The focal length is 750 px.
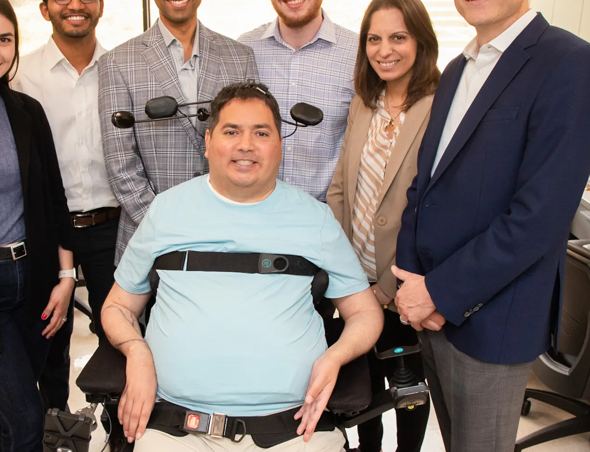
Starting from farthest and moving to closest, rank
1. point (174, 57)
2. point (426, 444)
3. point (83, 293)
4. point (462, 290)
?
point (83, 293)
point (426, 444)
point (174, 57)
point (462, 290)

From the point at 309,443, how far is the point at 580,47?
3.29 feet

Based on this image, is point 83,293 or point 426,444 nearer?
point 426,444

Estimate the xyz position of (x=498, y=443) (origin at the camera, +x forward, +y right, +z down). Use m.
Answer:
(1.73, 0.47, 0.50)

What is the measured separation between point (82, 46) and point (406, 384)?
1.45 metres

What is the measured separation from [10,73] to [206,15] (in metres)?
3.73

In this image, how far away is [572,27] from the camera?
4.44 meters

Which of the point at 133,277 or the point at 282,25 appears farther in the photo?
the point at 282,25

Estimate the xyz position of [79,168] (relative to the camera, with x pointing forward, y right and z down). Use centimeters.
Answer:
(235, -68, -18)

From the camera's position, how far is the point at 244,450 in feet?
5.48

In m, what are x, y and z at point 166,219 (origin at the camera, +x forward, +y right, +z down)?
(1.88, -0.32, -0.02)

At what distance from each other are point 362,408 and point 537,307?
44 cm

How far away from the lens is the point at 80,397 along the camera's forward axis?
3.19 metres

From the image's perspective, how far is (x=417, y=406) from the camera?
2349mm

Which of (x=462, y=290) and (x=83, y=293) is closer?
(x=462, y=290)

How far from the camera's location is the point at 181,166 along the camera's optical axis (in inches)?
88.5

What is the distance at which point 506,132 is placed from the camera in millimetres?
1594

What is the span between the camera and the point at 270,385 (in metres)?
1.70

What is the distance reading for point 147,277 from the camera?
1898mm

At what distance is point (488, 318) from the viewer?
166 cm

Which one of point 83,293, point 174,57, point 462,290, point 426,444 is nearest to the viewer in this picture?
point 462,290

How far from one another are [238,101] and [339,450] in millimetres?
872

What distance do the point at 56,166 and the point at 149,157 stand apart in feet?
0.90
